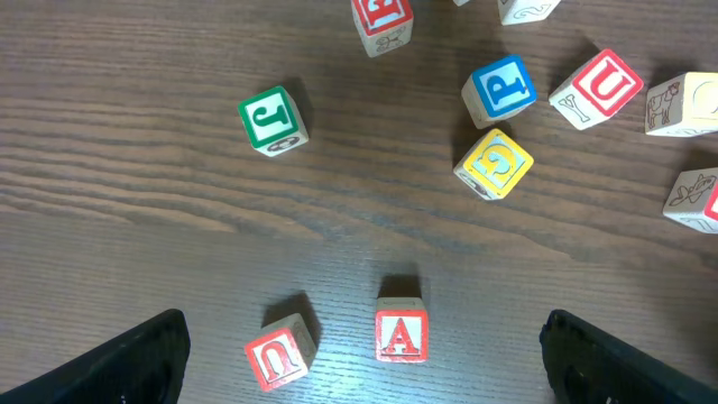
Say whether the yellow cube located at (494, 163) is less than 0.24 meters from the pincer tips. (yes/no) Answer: yes
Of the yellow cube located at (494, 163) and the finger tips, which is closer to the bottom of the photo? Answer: the finger tips
